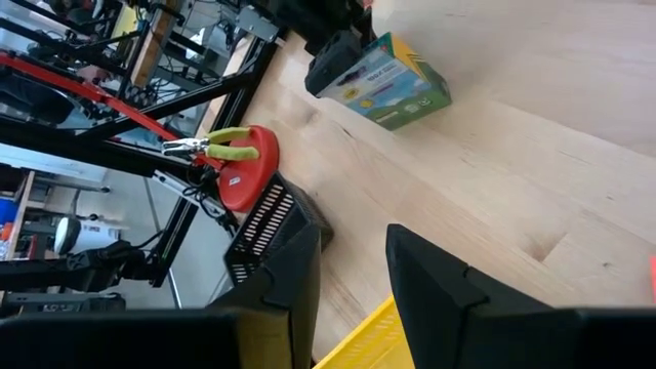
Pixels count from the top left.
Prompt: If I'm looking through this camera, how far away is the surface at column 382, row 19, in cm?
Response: Around 42.2 cm.

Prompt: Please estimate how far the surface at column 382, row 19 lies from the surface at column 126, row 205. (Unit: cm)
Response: Around 467.7 cm, point to point.

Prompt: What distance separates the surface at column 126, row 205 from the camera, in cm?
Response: About 425.1 cm.

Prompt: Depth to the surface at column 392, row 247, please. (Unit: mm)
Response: Roughly 99 mm.

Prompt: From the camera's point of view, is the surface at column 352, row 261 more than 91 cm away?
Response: no

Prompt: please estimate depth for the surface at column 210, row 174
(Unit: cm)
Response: Somewhere near 58.8 cm.

